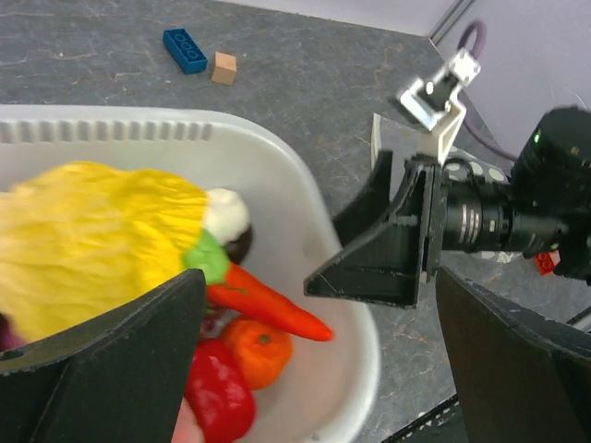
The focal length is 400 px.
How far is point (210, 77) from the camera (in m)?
0.571
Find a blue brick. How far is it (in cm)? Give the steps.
Location: (183, 48)
Edge pixels: (169, 29), (199, 71)
Size in pixels = sqrt((199 - 169)**2 + (71 - 29)**2) = 52 px
True size ~ 7.2 cm
Distance = focal length * true size / size in pixels = 400 * 7.2 / 52 = 55.4 cm
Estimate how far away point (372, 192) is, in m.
0.364
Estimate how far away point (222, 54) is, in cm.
56.1
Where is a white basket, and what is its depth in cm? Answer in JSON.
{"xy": [229, 142], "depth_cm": 33.1}
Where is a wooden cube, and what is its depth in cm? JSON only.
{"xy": [223, 62], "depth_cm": 55.6}
